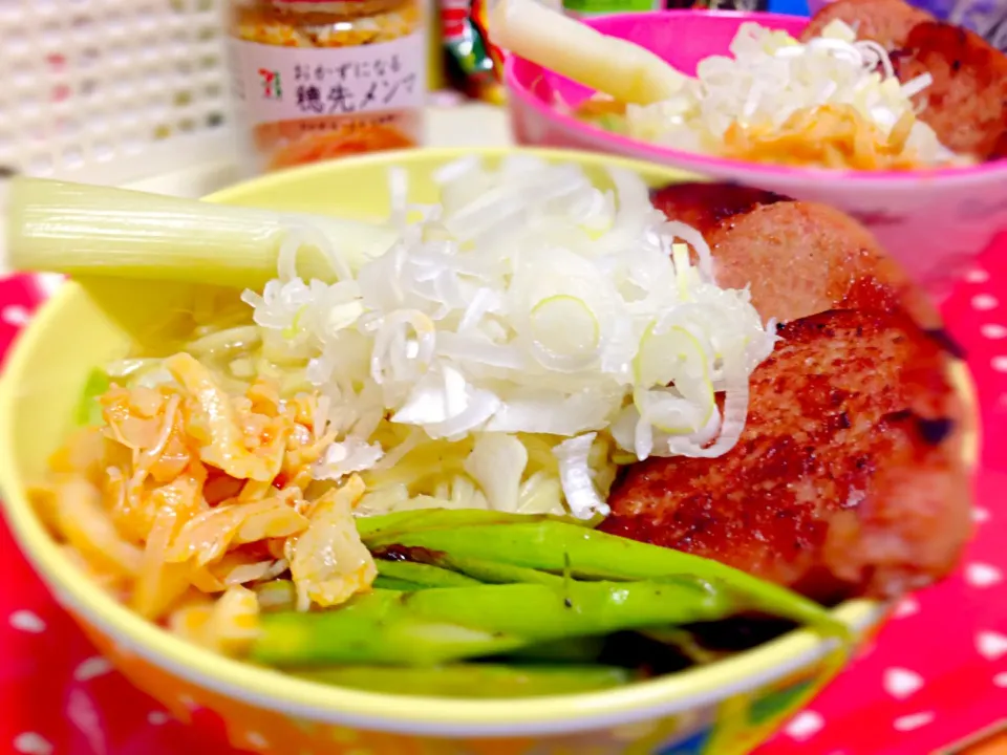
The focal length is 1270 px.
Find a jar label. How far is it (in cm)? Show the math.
Location: (329, 98)
Endpoints: (237, 100), (424, 93)
Size in the image = √((424 − 237)² + (100 − 93)²) = 187 px
Real size ≈ 5.7 cm
Depth = focal length × real size / size in the image = 1270 × 5.7 / 187 = 38.7 cm
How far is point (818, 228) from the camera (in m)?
0.276
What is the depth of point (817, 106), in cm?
34.7
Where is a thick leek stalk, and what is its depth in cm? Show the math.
Location: (173, 237)
Endpoints: (9, 224), (384, 250)
Size in the image = √((384 − 9)² + (250 − 224)²) = 376 px
Real size ≈ 8.2 cm
Depth = focal length × real size / size in the image = 1270 × 8.2 / 376 = 27.7 cm
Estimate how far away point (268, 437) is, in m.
0.243
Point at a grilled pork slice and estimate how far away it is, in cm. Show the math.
Location: (825, 468)
Endpoints: (607, 531), (960, 408)
Size in the image = √((960 − 607)² + (531 − 408)²) = 374 px
Real size ≈ 6.7 cm
Depth = focal length × real size / size in the image = 1270 × 6.7 / 374 = 22.8 cm
